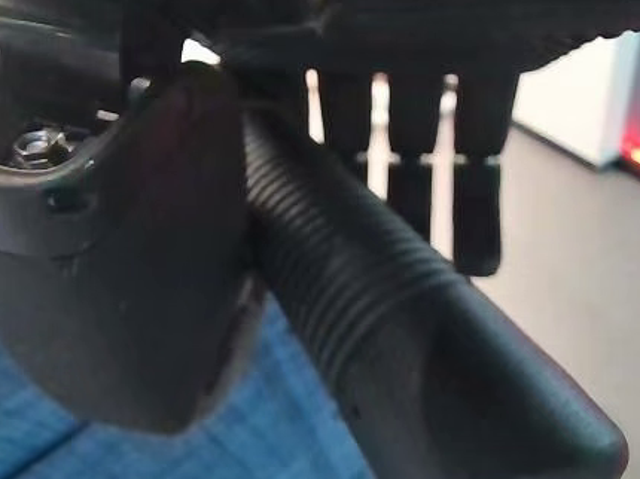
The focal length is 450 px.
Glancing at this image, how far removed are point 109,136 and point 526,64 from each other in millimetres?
68

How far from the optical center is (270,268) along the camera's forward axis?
0.078 meters

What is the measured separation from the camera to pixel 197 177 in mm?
65

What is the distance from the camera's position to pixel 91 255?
0.189 ft

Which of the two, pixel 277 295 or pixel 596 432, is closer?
pixel 596 432

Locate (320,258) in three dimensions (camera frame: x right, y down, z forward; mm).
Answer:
(0, 3, 70)

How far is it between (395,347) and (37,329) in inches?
1.90

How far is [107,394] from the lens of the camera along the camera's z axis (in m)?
0.070

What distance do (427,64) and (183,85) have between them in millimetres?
39

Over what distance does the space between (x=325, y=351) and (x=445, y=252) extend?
0.225ft

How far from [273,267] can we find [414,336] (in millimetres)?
28

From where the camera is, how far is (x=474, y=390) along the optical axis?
2.12 inches

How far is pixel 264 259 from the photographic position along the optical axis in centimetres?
7.8

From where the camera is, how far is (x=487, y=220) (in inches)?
4.72

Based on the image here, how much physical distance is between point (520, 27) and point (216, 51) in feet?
0.147

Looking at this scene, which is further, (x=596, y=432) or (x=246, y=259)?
(x=246, y=259)

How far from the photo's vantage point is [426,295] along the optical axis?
0.063m

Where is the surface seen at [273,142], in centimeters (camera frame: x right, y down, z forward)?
(-0.9, -1.9, 8.6)

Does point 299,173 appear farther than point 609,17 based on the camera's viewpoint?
Yes

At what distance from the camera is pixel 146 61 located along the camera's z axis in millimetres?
57

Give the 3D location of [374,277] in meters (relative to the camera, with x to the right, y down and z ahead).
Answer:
(0.008, 0.006, 0.066)
